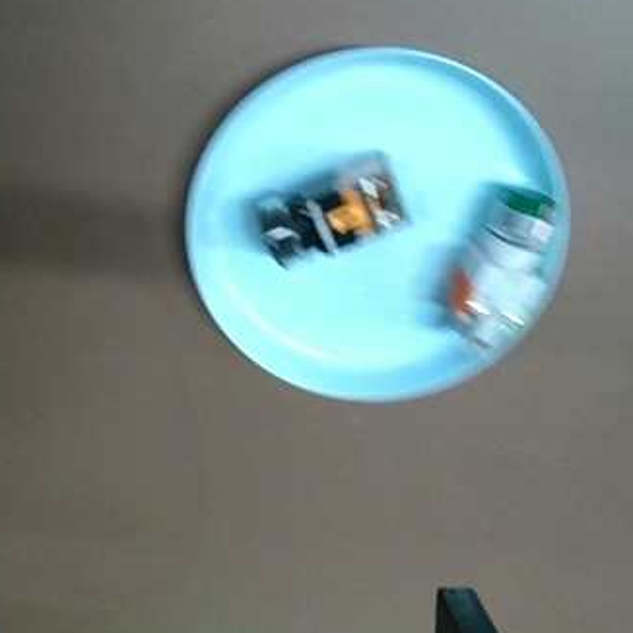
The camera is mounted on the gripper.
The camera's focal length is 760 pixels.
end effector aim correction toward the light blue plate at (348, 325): right: 5.5 cm, then up: 3.9 cm
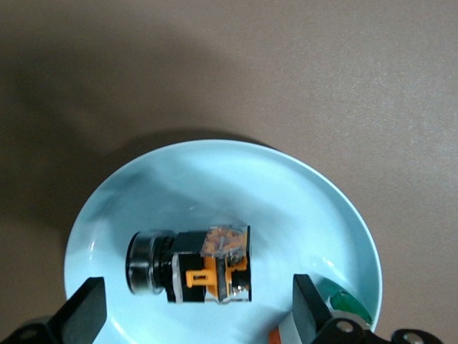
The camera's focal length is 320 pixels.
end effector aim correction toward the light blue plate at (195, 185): left: 0.4 cm, then up: 4.7 cm
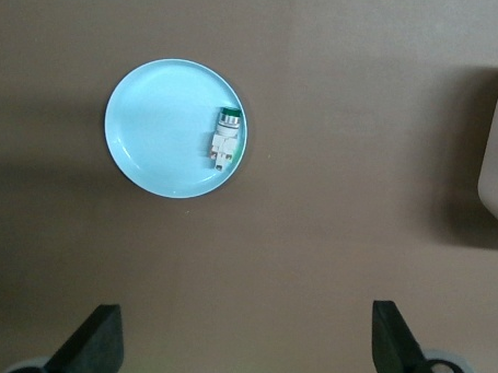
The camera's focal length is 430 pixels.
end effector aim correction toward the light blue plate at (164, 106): left: 13.7 cm, then up: 8.7 cm
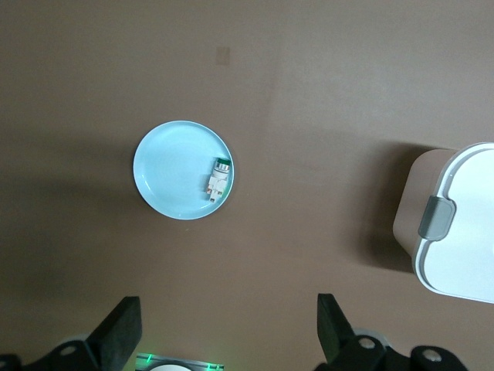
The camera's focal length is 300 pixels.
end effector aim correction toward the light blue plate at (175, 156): left: 12.8 cm, then up: 8.7 cm
